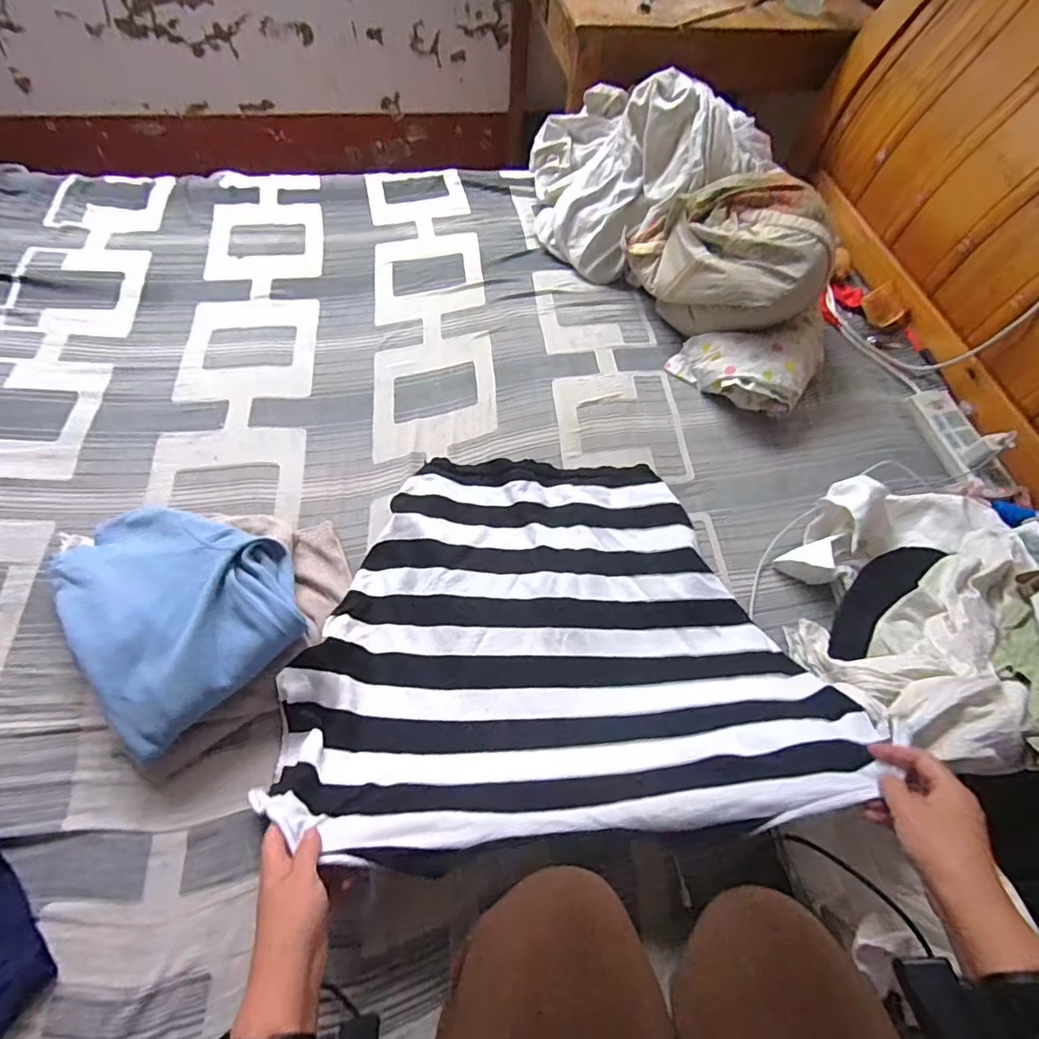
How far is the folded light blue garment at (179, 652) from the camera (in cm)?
63.1
